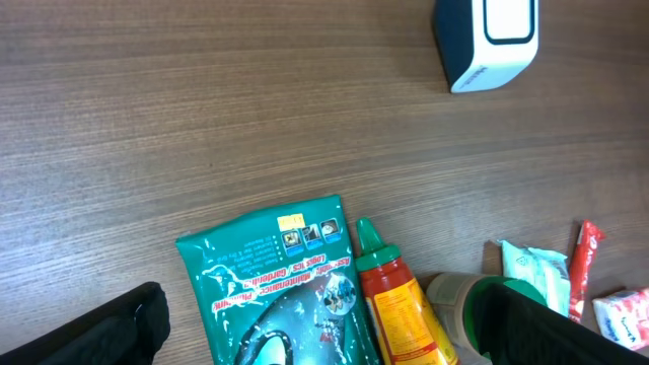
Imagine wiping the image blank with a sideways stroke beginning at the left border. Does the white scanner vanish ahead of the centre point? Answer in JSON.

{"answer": "no"}

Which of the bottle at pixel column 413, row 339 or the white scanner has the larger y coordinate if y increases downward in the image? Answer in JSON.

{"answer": "the bottle"}

